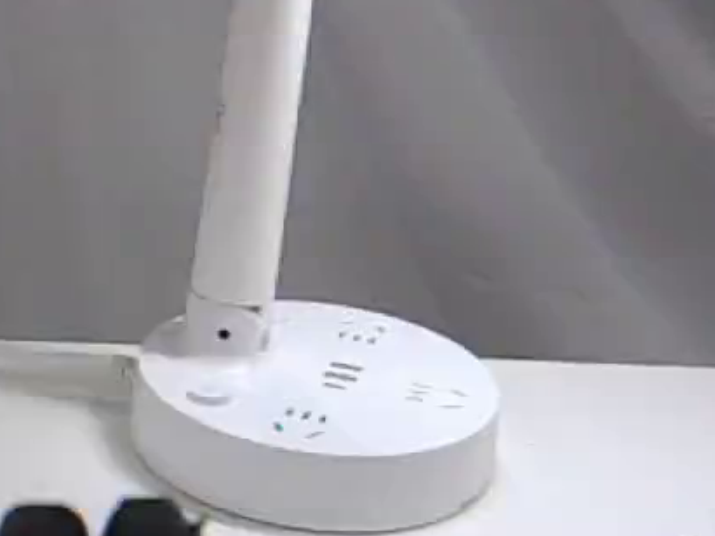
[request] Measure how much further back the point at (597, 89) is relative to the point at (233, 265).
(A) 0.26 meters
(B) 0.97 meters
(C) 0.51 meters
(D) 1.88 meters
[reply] B
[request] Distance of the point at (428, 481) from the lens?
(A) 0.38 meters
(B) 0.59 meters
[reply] B
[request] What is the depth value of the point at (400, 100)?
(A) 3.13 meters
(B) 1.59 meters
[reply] B
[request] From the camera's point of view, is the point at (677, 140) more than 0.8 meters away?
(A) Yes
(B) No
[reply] A
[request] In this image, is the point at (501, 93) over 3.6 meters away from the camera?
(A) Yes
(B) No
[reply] B
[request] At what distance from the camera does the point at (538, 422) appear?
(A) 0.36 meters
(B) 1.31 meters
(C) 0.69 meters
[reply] C
